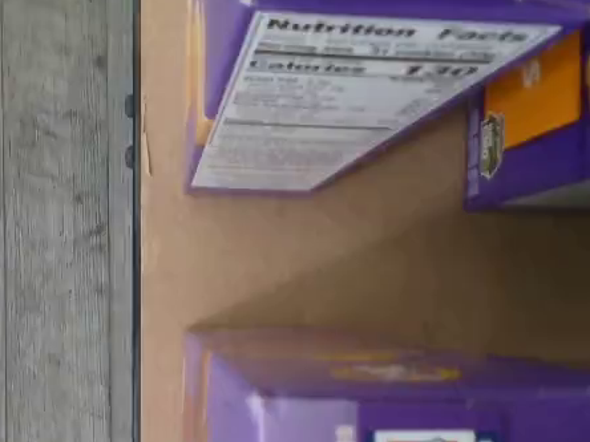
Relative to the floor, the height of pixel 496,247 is 7.3 cm.
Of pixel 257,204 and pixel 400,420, pixel 400,420 is higher.
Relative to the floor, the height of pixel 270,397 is 26.8 cm.
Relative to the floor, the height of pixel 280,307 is 6.9 cm.
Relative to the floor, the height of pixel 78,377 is 0.0 cm.
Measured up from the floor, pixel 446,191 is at 7.2 cm.
